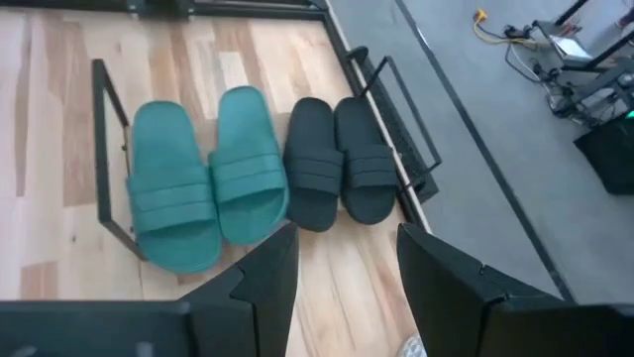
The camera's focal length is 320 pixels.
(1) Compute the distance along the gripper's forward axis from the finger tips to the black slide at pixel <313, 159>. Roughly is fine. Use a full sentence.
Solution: Only counting the approach direction, the black slide at pixel <313, 159> is forward of the fingertip plane by 38 cm.
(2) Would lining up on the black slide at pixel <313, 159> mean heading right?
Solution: no
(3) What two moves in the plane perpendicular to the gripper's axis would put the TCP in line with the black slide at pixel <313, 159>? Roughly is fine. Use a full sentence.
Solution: The in-plane displacement from the gripper axis to the black slide at pixel <313, 159> amounts to 2 cm left and 9 cm down.
